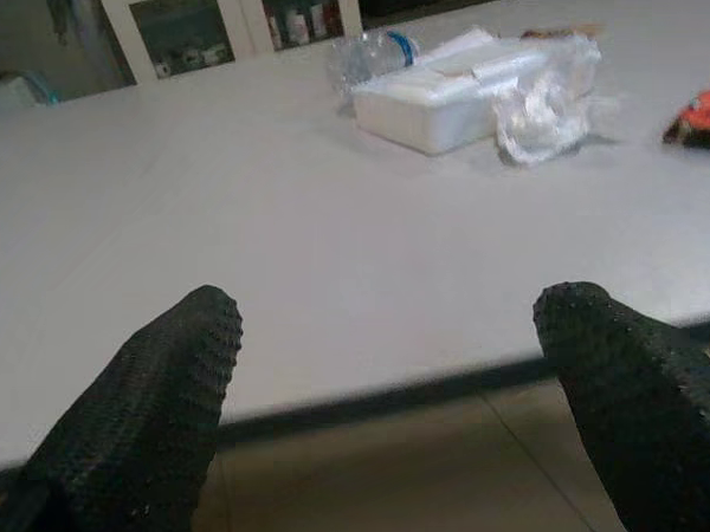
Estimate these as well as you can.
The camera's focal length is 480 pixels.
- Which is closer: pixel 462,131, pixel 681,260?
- Pixel 681,260
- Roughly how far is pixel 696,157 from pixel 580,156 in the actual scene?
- Around 0.058 meters
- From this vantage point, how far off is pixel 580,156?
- Around 0.291 meters
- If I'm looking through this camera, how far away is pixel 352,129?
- Around 0.391 meters
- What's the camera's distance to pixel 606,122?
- Around 0.324 meters
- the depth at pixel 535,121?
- Around 0.295 meters
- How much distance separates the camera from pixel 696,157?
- Around 0.262 meters
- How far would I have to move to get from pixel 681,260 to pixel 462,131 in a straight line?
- Around 0.160 meters
